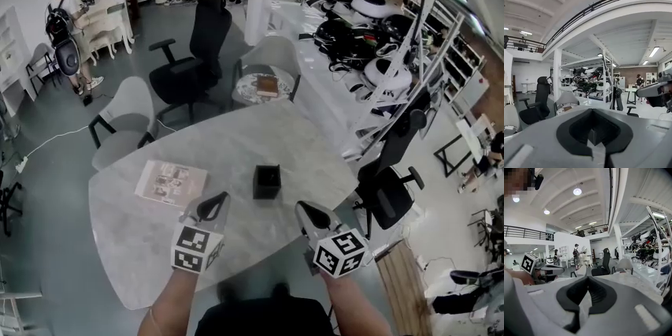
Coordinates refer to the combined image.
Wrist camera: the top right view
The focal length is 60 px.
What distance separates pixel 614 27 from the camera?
1.43m

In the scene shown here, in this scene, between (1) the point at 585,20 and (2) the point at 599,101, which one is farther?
(2) the point at 599,101

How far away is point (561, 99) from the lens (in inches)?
54.93

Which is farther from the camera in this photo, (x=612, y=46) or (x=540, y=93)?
(x=612, y=46)

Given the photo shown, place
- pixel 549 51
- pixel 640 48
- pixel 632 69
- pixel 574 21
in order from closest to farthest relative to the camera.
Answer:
1. pixel 574 21
2. pixel 640 48
3. pixel 549 51
4. pixel 632 69

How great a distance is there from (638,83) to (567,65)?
12.240 feet

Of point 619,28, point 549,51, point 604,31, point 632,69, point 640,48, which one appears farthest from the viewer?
point 632,69

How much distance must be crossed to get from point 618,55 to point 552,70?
5465 millimetres

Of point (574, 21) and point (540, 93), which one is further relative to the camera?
point (574, 21)

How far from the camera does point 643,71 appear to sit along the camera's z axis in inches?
175.20

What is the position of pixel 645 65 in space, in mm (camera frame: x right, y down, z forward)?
(5159, -1587, 4251)

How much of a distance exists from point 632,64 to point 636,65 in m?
0.40

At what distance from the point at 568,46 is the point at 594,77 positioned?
2501 mm

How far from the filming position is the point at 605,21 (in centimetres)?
102.0

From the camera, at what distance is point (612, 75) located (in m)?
1.76

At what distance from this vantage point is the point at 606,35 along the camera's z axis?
187.5 cm

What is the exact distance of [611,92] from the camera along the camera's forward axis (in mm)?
1692

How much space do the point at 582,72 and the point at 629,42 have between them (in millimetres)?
2481

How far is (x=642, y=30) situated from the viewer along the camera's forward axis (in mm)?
1182

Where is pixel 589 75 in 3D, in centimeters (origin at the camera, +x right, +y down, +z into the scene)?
(2.3, -18.7, 143.6)

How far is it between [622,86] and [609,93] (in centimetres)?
476.1

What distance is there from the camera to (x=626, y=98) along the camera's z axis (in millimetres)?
3887

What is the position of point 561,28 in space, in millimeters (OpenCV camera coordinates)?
(-1468, -2875, 2457)
